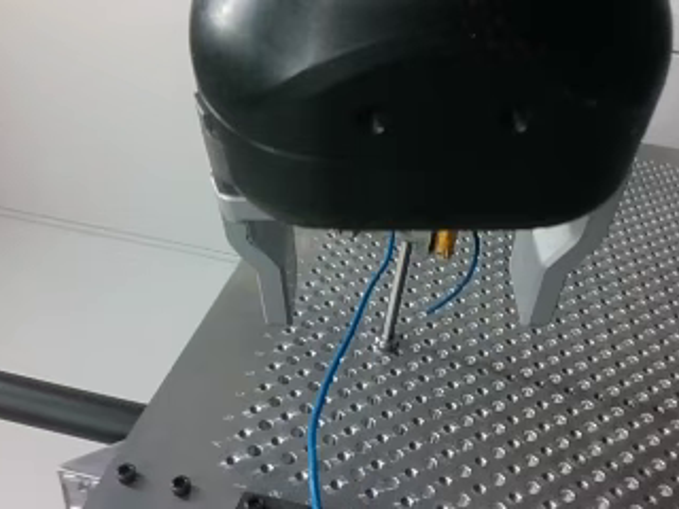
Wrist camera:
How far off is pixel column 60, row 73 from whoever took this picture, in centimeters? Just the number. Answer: 151.8
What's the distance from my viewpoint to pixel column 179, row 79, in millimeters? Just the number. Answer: 1458
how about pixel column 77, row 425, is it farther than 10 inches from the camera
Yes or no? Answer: Yes
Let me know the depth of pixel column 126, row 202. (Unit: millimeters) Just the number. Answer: 1669
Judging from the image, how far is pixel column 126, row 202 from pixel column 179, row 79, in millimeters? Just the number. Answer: 382
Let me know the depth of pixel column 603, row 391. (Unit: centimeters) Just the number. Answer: 44.5
